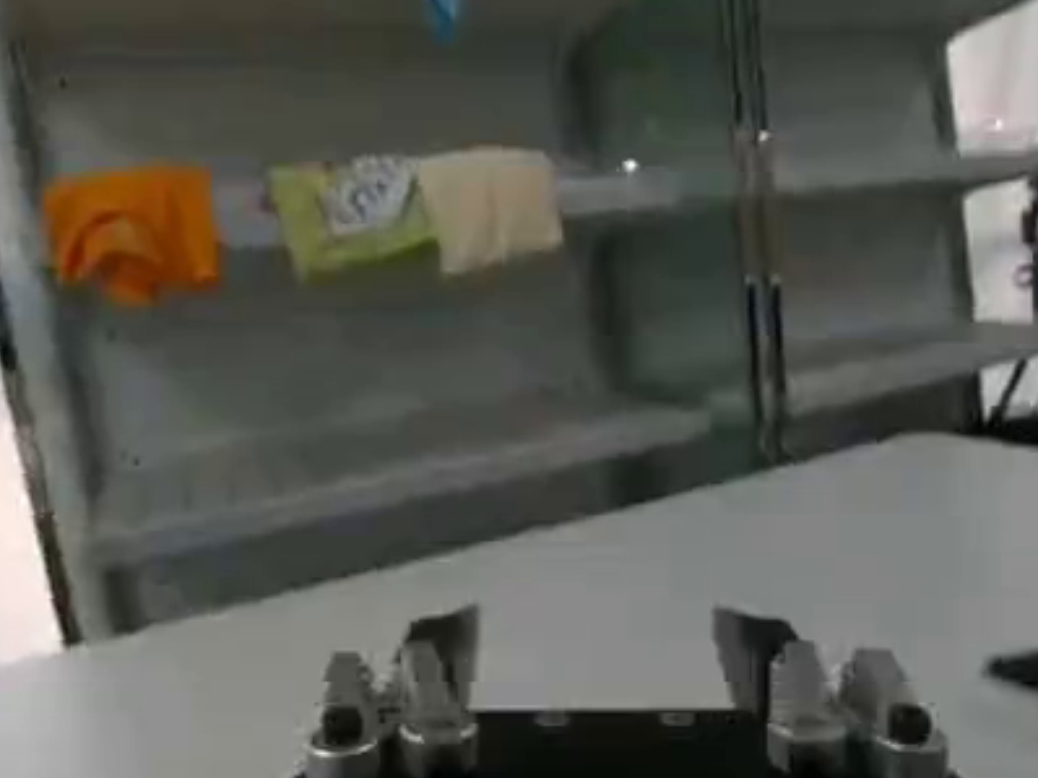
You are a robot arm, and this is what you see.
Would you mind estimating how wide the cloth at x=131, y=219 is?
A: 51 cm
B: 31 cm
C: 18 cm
C
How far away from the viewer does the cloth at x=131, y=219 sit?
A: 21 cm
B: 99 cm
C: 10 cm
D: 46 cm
B
